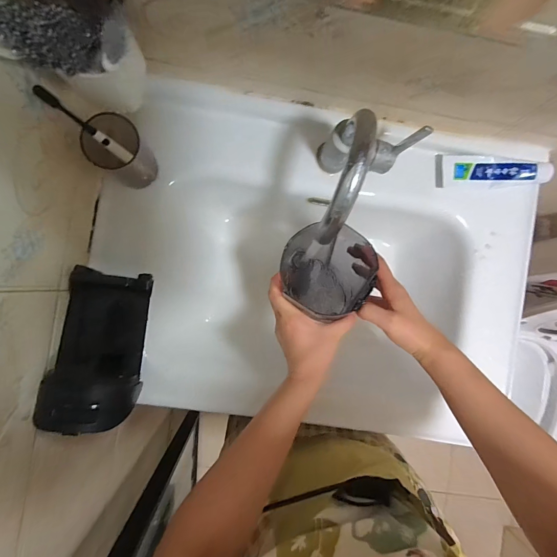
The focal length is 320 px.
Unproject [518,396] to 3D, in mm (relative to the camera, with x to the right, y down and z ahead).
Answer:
(787, 386, 1063)

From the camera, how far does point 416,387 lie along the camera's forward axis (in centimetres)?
52.5

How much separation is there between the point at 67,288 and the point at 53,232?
85 millimetres

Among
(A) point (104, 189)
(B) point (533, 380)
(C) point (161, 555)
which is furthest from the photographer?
(B) point (533, 380)

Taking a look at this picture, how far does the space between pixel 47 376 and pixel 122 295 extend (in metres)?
0.131

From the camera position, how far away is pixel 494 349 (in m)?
0.535

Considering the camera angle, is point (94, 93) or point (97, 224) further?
point (97, 224)

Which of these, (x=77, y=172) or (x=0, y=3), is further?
(x=77, y=172)

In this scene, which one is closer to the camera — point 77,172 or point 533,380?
point 77,172

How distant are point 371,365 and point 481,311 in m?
0.204

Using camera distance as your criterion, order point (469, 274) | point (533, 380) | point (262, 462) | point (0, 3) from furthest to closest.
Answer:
1. point (533, 380)
2. point (469, 274)
3. point (262, 462)
4. point (0, 3)

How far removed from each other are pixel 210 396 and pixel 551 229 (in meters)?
1.573

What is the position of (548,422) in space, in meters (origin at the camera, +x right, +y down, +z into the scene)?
(0.857, 0.457, 1.032)

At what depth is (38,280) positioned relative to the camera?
0.397 m

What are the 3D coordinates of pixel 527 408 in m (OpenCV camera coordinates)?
(0.808, 0.422, 1.055)

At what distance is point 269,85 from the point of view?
18.57 inches

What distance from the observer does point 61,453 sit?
51.8cm

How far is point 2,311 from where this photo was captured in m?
0.343

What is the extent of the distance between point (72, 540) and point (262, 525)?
1.420ft

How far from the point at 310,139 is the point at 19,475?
2.028 ft

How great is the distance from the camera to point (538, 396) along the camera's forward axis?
104.3 centimetres

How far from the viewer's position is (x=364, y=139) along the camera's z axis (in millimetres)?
308

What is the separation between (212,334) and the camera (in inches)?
23.75
